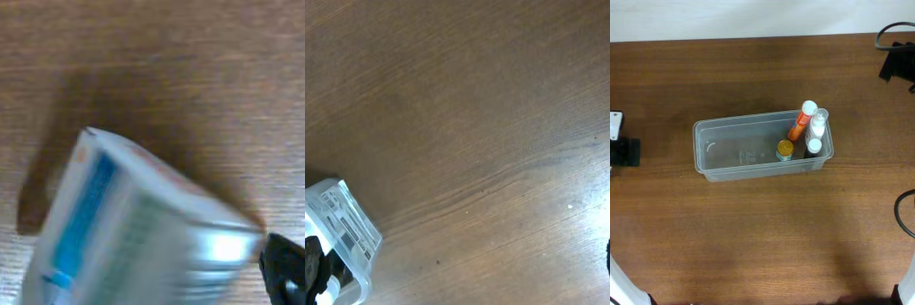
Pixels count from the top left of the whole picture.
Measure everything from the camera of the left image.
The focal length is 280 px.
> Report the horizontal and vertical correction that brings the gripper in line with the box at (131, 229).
Right: 0 centimeters; up: 2 centimeters
